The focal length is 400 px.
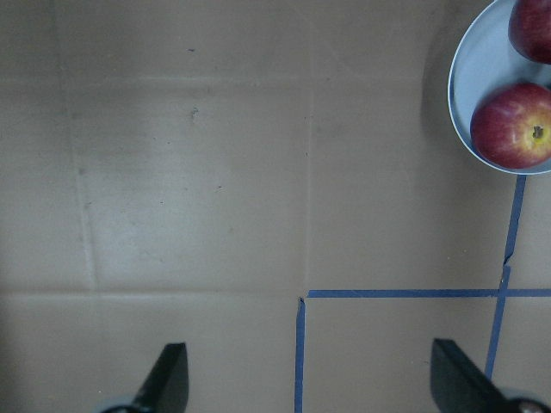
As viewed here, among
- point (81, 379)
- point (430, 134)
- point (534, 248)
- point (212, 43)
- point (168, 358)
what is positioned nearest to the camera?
point (168, 358)

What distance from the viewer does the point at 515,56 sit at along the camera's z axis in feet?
1.28

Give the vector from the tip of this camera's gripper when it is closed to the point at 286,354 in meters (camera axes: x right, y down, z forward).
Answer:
(-0.004, 0.125, 0.328)

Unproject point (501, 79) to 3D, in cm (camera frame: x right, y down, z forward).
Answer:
(22.1, -12.4, 39.6)

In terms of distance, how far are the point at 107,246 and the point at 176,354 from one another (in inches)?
13.92

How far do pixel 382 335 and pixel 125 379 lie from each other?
0.32 meters

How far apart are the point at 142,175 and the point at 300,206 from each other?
0.571ft

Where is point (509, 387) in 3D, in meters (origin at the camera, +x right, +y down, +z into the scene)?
(0.291, 0.234, 0.503)

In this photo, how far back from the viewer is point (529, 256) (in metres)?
0.45

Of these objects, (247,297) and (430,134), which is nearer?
(430,134)

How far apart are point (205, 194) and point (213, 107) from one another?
0.308ft

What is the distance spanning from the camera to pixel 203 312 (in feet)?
1.55

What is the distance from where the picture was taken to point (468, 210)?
17.28 inches

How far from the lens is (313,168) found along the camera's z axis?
0.42m

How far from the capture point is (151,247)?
1.472 feet

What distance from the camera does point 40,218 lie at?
439 millimetres

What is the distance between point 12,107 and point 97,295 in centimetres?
22.4

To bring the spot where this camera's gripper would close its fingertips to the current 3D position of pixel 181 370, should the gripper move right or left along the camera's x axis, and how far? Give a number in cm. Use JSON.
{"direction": "left", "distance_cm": 4.5}

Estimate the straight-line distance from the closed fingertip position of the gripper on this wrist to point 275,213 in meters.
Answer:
0.28

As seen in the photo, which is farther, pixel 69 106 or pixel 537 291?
pixel 537 291

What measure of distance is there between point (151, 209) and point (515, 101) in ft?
1.22

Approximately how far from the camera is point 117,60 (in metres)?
0.40

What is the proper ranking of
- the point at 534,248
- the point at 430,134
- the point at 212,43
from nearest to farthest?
the point at 212,43 < the point at 430,134 < the point at 534,248

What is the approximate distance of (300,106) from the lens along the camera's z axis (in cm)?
40.8

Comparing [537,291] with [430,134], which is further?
[537,291]

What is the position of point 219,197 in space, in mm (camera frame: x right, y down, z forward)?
(-67, -7, 433)

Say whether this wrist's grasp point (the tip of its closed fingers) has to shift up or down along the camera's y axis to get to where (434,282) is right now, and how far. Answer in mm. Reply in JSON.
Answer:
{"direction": "down", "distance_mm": 32}
